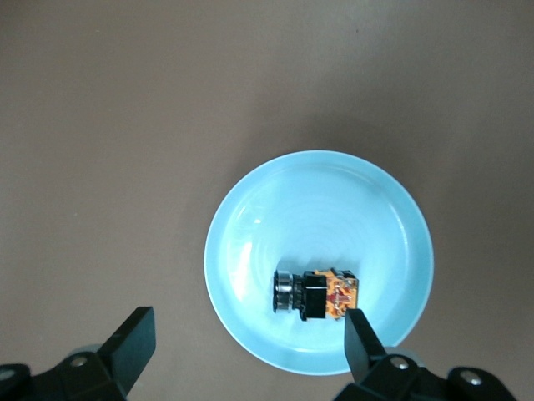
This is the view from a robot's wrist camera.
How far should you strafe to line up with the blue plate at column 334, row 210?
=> right by 2.5 in
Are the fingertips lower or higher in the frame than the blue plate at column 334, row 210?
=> lower
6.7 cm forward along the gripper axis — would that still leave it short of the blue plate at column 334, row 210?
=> yep
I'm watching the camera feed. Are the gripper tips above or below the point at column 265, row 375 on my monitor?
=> above
